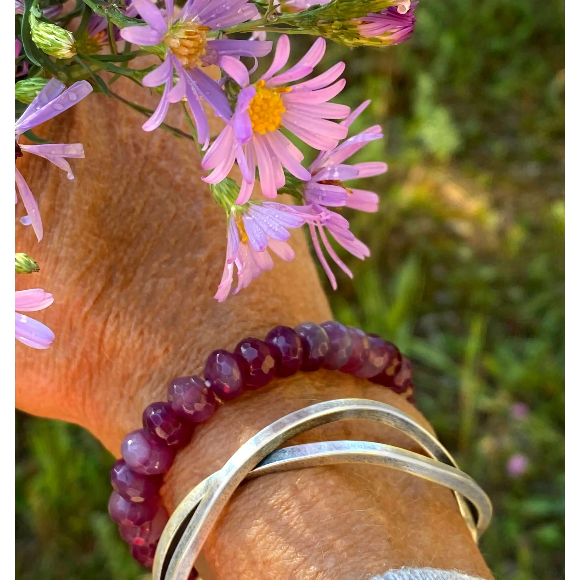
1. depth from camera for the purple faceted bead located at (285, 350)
around 19.9 cm
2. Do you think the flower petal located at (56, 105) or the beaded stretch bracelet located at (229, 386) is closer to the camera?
the flower petal
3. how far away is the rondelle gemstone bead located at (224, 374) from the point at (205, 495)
around 2.5 cm
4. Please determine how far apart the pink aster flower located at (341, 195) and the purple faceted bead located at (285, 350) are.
around 3.8 cm
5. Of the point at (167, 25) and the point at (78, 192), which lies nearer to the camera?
the point at (167, 25)
